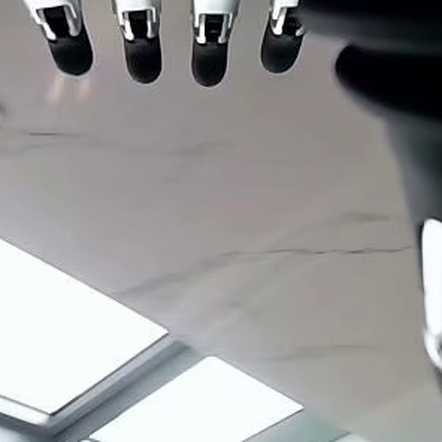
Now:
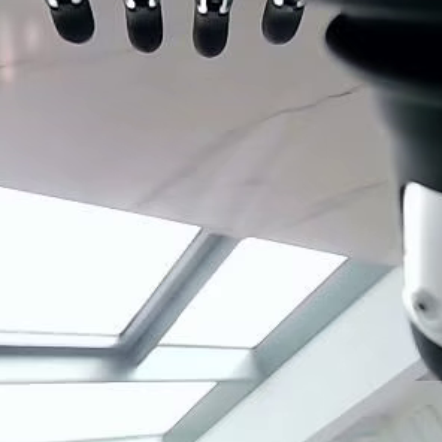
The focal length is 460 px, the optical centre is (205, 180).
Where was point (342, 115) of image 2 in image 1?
[341, 270]
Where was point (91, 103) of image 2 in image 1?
[113, 189]
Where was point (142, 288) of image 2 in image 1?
[92, 372]
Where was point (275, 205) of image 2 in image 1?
[253, 335]
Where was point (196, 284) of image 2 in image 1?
[147, 386]
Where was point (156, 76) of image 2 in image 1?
[180, 184]
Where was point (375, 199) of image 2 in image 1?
[352, 360]
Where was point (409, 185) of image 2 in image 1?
on the gripper
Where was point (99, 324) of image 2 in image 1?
[34, 396]
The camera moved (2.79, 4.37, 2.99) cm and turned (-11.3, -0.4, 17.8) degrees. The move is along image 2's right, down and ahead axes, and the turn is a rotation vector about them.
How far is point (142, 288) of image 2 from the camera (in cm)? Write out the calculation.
Match in image 1: (92, 372)
Lens distortion: small
With the camera's turn undone = (92, 372) rotated by (11.3, 0.4, -17.8) degrees = (149, 296)
Shift in y = 296 − 288 = 8 px, too small to triangulate
Depth ≈ 225.7 cm
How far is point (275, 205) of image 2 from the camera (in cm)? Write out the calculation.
Match in image 1: (253, 335)
Lens distortion: small
With the camera's turn undone = (253, 335) rotated by (11.3, 0.4, -17.8) degrees = (284, 219)
Shift in y = 219 − 205 = 14 px
Pixels from centre = 219 − 180 = 39 px
Depth = (focal length × move down − pixels from centre × move ahead) ÷ shift = (460 × 4.37 − 39 × 2.99) ÷ 14 = (2010.2 − 116.61) ÷ 14 = 1893.59 ÷ 14 = 135.3 cm
